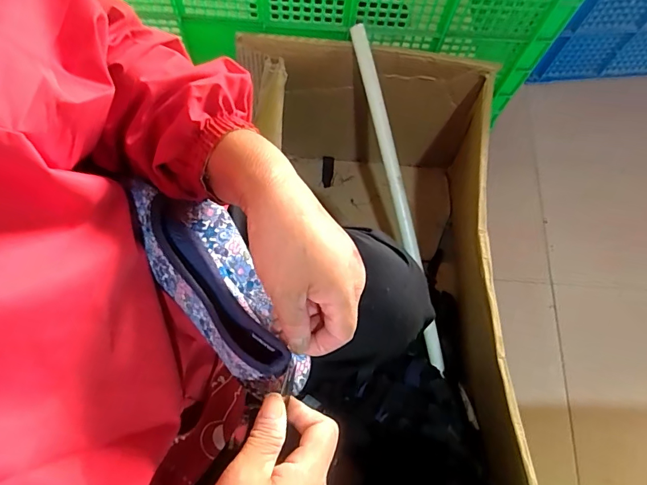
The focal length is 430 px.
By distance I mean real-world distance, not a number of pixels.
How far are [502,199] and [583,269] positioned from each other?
0.716ft

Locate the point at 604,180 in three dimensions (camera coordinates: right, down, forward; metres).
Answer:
(0.594, -0.132, 0.923)

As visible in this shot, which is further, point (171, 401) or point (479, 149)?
point (479, 149)

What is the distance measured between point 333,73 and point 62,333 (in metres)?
0.65

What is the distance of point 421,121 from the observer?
2.794 feet

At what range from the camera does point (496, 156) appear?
3.250ft

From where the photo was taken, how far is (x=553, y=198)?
0.95m

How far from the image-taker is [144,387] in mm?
328

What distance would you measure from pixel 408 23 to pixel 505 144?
40.8 cm

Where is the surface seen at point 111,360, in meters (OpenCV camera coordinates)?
(-0.153, 0.085, 0.308)

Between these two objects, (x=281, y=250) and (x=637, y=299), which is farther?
(x=637, y=299)

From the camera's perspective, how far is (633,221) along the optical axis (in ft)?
3.00

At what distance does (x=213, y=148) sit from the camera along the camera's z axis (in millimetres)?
293

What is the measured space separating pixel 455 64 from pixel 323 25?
0.751 feet

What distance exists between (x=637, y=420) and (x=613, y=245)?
34.1cm

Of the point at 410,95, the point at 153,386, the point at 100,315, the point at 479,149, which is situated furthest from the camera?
the point at 410,95

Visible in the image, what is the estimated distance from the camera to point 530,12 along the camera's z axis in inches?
27.20

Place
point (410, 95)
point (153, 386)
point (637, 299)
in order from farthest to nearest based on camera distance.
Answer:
point (637, 299)
point (410, 95)
point (153, 386)

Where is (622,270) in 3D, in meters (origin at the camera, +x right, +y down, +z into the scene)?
(0.616, 0.058, 0.901)

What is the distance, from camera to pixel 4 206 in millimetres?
220

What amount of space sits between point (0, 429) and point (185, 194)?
0.634ft

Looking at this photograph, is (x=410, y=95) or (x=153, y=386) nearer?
(x=153, y=386)

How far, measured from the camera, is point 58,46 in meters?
0.27
